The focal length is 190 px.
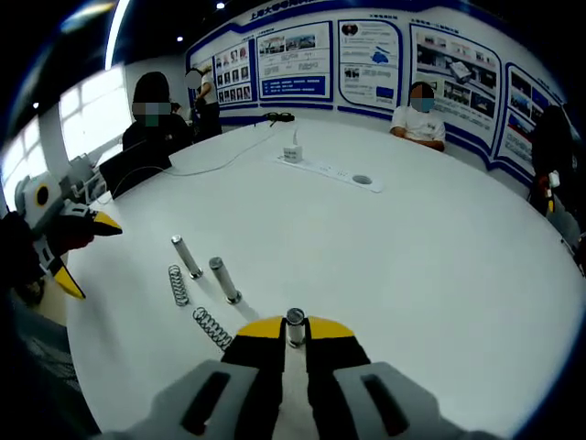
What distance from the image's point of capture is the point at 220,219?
0.279m

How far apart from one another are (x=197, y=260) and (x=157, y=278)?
0.204ft

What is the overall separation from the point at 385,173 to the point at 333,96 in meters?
1.930

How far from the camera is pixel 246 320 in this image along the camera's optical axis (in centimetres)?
16.1

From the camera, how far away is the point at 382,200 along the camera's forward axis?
31.1cm

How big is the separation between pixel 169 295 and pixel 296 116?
2571 mm

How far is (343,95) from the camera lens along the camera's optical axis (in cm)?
170.5

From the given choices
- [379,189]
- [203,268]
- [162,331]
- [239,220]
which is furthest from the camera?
[379,189]

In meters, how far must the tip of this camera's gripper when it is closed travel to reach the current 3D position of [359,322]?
0.068

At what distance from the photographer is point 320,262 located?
0.214 meters

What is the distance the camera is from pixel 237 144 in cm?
59.3

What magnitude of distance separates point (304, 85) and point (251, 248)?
239.6cm

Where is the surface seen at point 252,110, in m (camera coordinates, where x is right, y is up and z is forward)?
(-0.692, 1.830, 2.590)

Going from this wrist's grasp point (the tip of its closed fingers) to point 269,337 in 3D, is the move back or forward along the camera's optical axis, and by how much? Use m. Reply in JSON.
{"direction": "back", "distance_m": 0.039}

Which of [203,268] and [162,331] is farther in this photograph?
[203,268]

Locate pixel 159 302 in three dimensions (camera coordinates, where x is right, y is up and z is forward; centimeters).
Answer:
(-15.4, -8.6, 16.6)

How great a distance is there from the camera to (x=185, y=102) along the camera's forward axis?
3236mm

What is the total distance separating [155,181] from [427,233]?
25.04 inches

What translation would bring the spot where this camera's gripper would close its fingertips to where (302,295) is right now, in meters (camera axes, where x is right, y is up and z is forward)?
(0.002, -0.006, 0.057)

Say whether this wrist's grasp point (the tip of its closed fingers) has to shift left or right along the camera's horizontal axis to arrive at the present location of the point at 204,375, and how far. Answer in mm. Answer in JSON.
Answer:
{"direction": "left", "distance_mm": 38}

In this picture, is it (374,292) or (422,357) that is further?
(374,292)

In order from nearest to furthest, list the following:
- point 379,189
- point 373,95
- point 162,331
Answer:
point 162,331 < point 379,189 < point 373,95

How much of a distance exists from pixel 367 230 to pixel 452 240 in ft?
0.496

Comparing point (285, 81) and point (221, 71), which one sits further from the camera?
point (221, 71)

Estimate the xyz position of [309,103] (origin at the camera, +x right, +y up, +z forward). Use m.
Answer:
(0.166, 1.503, 2.001)

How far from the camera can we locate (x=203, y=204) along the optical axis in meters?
0.313

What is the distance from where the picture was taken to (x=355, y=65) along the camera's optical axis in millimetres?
1395
